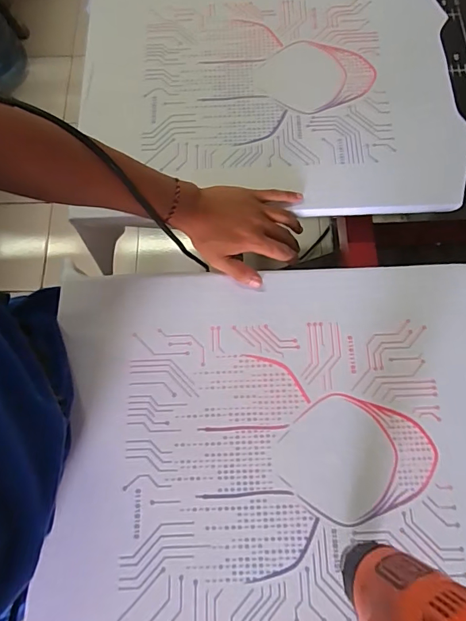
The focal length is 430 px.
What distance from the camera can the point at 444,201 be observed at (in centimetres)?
52.8

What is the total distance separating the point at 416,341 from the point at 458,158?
0.819 feet

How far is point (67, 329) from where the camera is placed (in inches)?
21.12

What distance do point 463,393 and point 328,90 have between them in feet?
1.353

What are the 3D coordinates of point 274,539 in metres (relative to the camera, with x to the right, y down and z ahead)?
(0.044, 0.220, 0.505)

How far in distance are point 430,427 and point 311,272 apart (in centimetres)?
20.8

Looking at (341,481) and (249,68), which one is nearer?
(341,481)

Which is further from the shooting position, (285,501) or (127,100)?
(127,100)

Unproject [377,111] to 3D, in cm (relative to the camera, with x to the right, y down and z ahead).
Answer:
(20.3, -27.8, 55.2)

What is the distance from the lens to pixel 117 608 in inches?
19.95

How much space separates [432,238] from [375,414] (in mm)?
293

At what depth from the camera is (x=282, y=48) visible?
0.570 meters

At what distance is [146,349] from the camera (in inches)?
20.91

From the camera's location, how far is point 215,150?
1.830 ft

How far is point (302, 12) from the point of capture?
1.878ft

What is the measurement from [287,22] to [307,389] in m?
0.525

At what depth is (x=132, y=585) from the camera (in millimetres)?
509

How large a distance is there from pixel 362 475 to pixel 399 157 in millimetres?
377

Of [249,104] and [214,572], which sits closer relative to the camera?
[214,572]

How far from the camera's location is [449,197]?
0.526 metres

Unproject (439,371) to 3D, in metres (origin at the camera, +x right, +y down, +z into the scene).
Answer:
(0.234, 0.060, 0.513)
